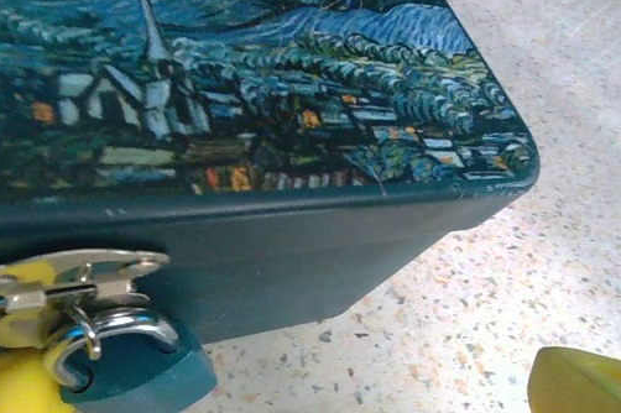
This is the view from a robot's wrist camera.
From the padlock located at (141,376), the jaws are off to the right as seen in the photo.
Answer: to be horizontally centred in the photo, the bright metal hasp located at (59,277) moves right.
